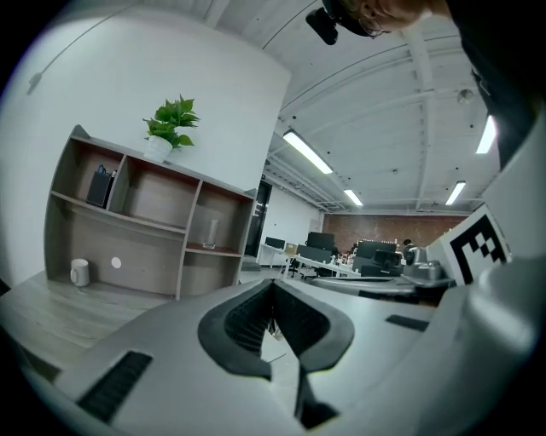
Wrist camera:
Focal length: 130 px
more distant: the spot at (386, 197) or the spot at (226, 183): the spot at (386, 197)
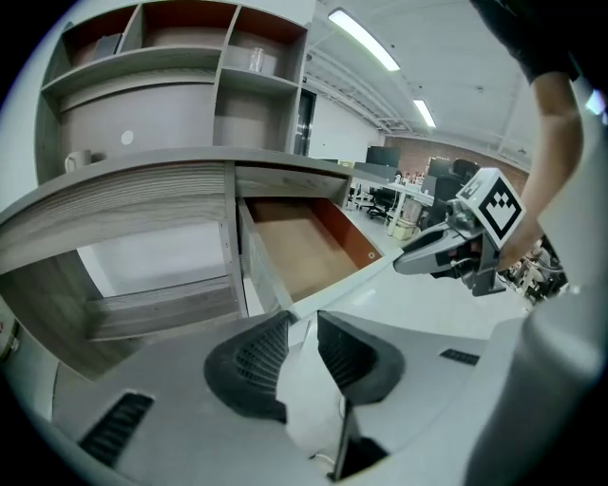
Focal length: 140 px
more distant: the spot at (311, 132) or the spot at (219, 176): the spot at (311, 132)
